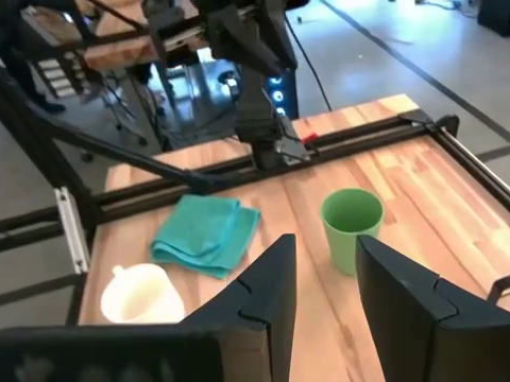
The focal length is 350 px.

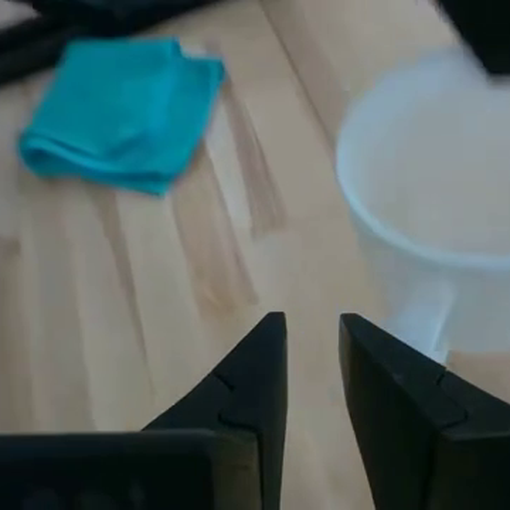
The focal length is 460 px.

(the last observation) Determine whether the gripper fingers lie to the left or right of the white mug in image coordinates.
left

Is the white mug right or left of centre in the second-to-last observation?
left

